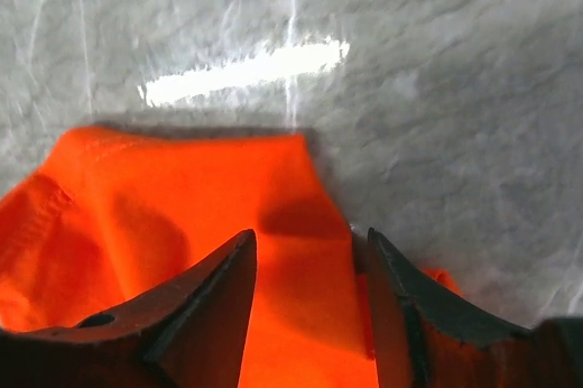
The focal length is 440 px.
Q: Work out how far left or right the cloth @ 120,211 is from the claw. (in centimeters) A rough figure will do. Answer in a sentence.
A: For the fingers to line up with the cloth @ 120,211, the hand should shift 7 centimeters to the left.
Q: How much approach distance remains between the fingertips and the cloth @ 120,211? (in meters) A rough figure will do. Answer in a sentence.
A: Moving straight along its axis, the tool tip reaches the level of the cloth @ 120,211 after 0.01 meters.
